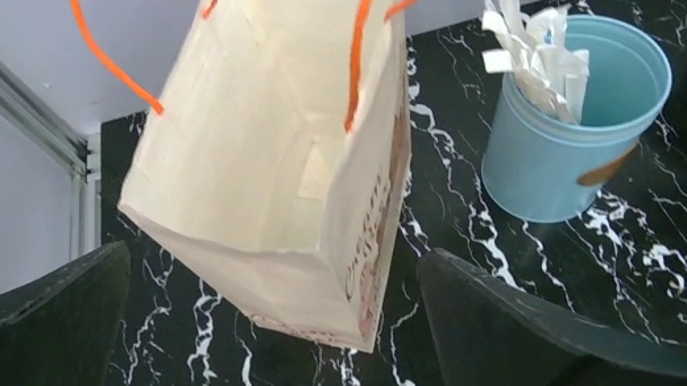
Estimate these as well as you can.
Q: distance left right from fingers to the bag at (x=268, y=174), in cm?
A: left: 1.1 cm
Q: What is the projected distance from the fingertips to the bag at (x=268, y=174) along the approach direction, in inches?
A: 9.6 in
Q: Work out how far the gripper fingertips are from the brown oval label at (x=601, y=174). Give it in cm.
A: 35.8 cm
